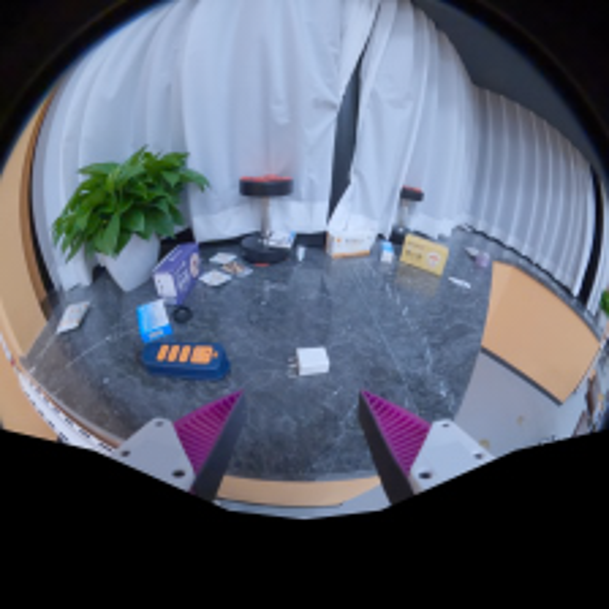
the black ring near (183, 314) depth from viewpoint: 0.50 m
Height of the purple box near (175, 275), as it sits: 0.10 m
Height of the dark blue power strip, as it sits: 0.04 m
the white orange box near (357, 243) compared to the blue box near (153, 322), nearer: the blue box
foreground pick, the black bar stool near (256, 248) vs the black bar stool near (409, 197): the black bar stool near (256, 248)
